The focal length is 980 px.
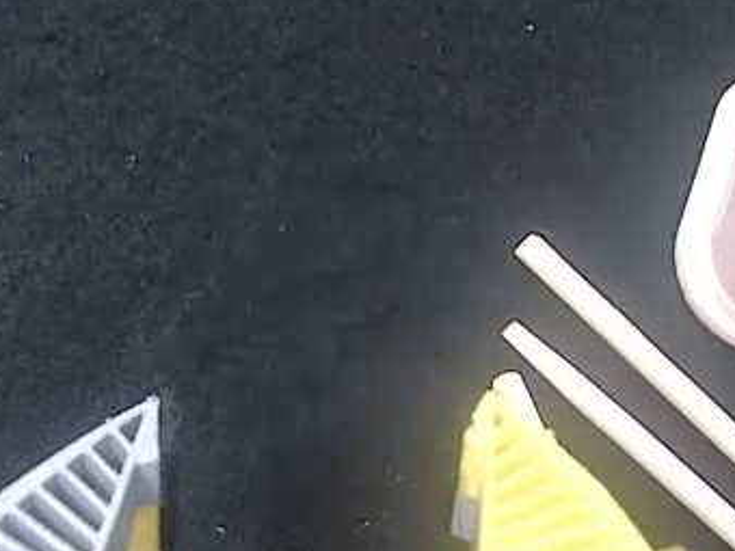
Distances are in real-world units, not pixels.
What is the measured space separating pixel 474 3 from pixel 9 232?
115 mm

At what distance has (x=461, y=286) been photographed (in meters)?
0.20

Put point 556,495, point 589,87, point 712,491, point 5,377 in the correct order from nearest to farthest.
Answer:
1. point 556,495
2. point 5,377
3. point 712,491
4. point 589,87

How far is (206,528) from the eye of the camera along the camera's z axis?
165mm

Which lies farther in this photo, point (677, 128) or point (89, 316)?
point (677, 128)

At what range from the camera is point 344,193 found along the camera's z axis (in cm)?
19.6

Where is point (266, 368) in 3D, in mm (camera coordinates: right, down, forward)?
(-18, 17, 178)

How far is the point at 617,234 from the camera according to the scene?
21.0 cm

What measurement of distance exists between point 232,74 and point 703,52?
111 millimetres

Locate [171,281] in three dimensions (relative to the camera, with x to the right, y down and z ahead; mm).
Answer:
(-36, 1, 179)

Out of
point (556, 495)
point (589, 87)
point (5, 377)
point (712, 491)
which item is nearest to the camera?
point (556, 495)

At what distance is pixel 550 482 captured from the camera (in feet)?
0.39

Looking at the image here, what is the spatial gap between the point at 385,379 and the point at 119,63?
82 millimetres

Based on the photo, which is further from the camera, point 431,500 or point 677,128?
point 677,128

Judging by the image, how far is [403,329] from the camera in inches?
7.44

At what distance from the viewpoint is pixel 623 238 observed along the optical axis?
0.688 ft

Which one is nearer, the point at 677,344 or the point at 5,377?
the point at 5,377

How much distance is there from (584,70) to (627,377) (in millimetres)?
71

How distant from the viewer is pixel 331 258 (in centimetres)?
19.0

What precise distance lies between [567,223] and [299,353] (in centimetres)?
6.5

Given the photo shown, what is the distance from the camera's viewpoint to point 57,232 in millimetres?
176

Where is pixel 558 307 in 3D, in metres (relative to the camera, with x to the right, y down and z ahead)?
(0.038, 0.006, 0.199)

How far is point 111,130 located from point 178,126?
13 mm
